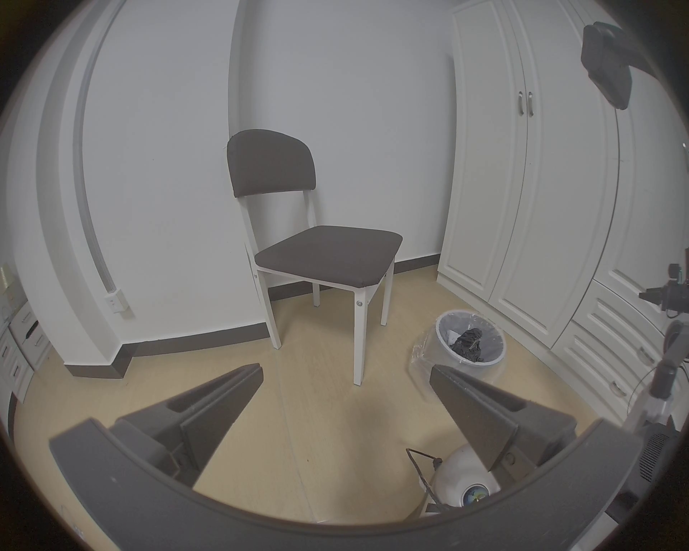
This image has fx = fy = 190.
Measured from the camera, the closer of the spot at pixel 373,436 and the spot at pixel 229,146 is the spot at pixel 229,146.
The spot at pixel 462,383 lies at roughly 6.5 centimeters from the camera.
The spot at pixel 460,161 has a depth from the camera of 79.0 centimeters.
